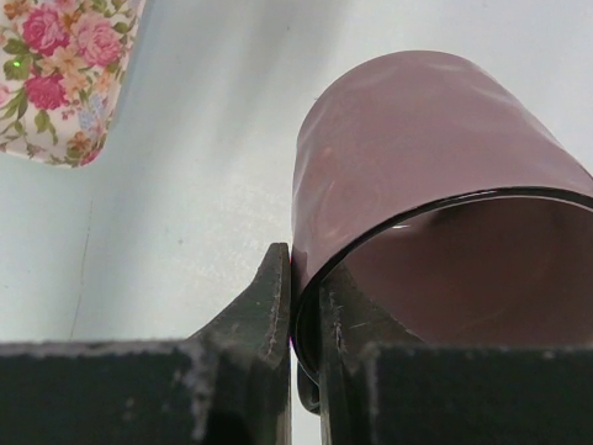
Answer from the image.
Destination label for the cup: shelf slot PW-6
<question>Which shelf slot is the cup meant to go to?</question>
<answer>The cup is meant to go to shelf slot PW-6.</answer>
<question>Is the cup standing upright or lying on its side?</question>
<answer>Upright</answer>
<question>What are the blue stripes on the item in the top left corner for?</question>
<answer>The item in the top left corner has no blue stripes; it has a floral pattern with pink roses.</answer>
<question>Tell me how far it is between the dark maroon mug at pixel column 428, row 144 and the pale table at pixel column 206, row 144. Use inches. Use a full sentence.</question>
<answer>Between the dark maroon mug at pixel column 428, row 144 and the pale table at pixel column 206, row 144, the distance is 10.4 in.</answer>
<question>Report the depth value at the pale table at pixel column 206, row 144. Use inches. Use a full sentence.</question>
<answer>The z-distance from the camera to the pale table at pixel column 206, row 144 is 14.1 in.</answer>
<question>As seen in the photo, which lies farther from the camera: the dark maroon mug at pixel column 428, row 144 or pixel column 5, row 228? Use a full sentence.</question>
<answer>Depth comparison of the dark maroon mug at pixel column 428, row 144 and pixel column 5, row 228: the farther is pixel column 5, row 228.</answer>
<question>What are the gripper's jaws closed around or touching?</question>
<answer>The jaws are at the near rim of a mauve-brown cup, with one on each side of its wall.</answer>
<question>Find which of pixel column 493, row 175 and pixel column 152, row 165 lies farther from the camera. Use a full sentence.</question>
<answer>Of pixel column 493, row 175 and pixel column 152, row 165, the one farther from the camera is pixel column 152, row 165.</answer>
